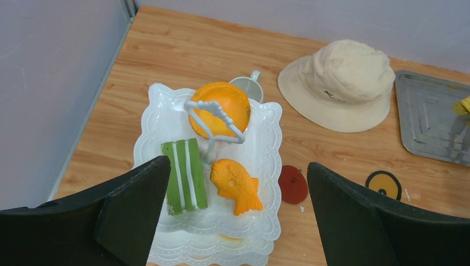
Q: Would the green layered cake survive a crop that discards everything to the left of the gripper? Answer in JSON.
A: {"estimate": "no"}
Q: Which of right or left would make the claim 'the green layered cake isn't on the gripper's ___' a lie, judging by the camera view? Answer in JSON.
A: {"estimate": "left"}
